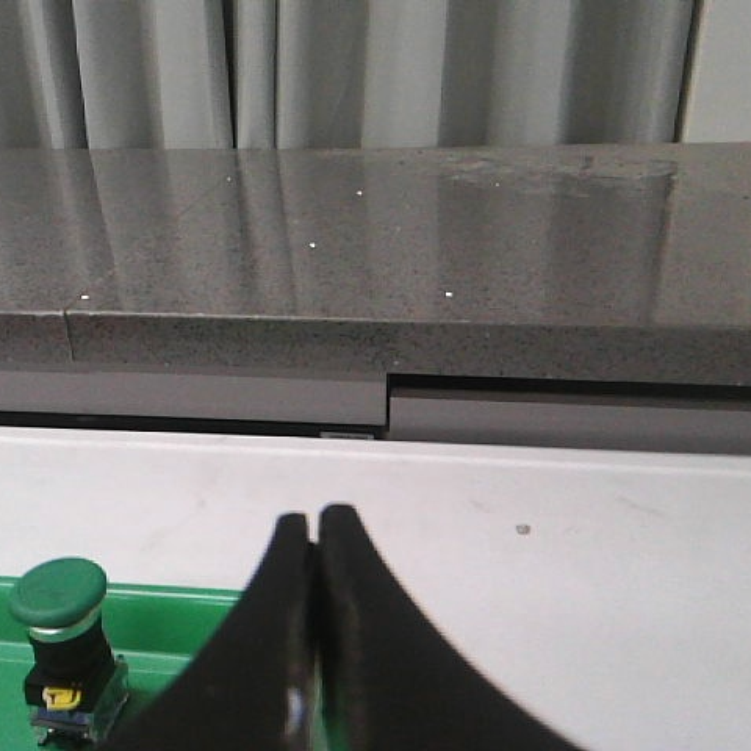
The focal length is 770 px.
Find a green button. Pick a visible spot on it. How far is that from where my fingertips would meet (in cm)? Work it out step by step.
Where the fingertips would meet: pixel (329, 568), depth ~ 11.7 cm
Green button: pixel (58, 593), depth ~ 30.9 cm
Forward = object depth - fingertip depth = 30.9 - 11.7 = 19.2 cm
Right of the fingertips ~ -10.3 cm
Down from the fingertips ~ 6.2 cm
Total distance = sqrt(forward**2 + right**2 + down**2) = sqrt(19.2**2 + (-10.3)**2 + 6.2**2) = 22.7 cm
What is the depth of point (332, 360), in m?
0.52
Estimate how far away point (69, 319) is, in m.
0.54
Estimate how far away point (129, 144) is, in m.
1.02
